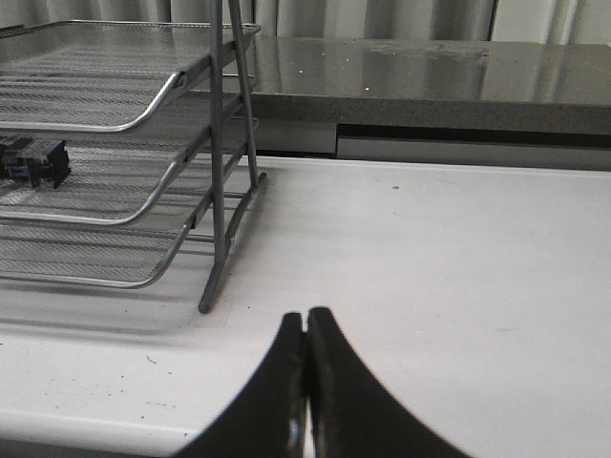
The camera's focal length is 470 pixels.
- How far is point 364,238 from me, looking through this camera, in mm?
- 504 mm.
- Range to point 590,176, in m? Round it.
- 0.66 m.
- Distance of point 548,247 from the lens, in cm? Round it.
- 49 cm.
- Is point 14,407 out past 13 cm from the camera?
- Yep.
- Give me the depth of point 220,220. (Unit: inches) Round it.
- 17 in.
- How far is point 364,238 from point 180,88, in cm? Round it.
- 25 cm.
